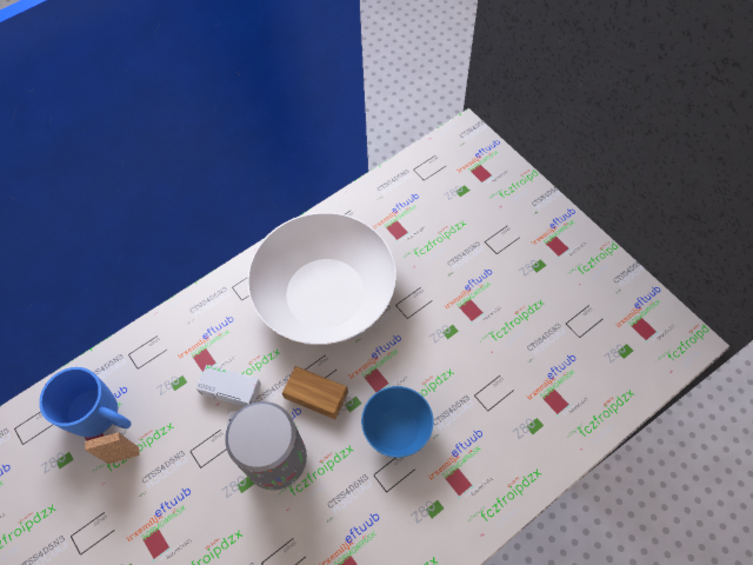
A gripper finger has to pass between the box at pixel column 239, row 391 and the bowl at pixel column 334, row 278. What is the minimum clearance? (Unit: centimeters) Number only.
6.0
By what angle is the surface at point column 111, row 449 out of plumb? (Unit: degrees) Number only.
1
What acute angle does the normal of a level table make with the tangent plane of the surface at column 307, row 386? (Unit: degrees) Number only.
90
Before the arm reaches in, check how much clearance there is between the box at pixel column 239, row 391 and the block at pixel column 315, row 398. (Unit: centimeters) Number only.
3.4
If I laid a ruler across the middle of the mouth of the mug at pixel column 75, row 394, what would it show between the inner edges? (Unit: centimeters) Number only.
6.4
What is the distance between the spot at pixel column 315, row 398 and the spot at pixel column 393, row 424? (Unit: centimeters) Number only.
9.8
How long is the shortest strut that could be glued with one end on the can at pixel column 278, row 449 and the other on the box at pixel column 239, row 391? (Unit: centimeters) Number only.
3.2
